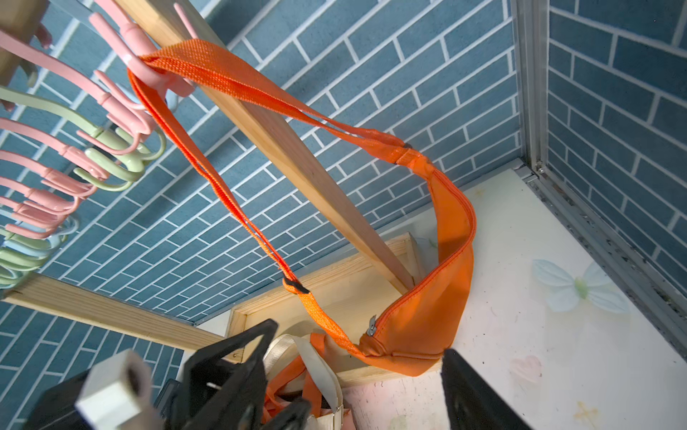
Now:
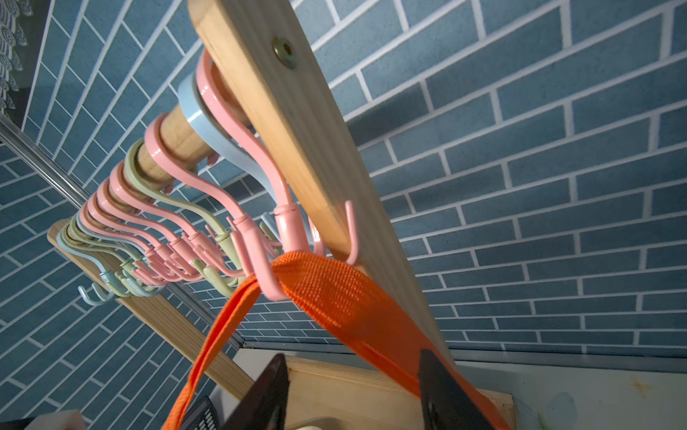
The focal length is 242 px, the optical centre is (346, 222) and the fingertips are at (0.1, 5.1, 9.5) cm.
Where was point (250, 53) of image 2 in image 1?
out of view
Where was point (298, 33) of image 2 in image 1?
out of view
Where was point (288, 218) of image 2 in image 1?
[132, 34]
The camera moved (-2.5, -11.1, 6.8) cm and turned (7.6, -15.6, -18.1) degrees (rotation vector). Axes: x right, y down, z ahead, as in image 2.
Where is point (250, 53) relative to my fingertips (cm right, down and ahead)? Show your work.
Match in image 1: out of view, so can't triangulate
Depth by eye ≈ 8.9 cm
Right of the camera ≈ -3.6 cm
Down from the camera ≈ -5.8 cm
Offset = (right, down, depth) - fingertips = (-3.6, -5.8, 8.9) - (0.1, 5.1, 9.5) = (-3.7, -10.9, -0.6) cm
Between the fingers? no
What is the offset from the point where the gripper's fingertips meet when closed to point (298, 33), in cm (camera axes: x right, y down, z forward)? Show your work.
Match in image 1: out of view, so can't triangulate
Depth by eye ≈ 11.4 cm
Right of the camera ≈ -2.3 cm
Down from the camera ≈ -8.3 cm
Offset = (right, down, depth) - fingertips = (-2.3, -8.3, 11.4) - (0.1, 5.1, 9.5) = (-2.4, -13.4, 1.9) cm
Between the fingers? no
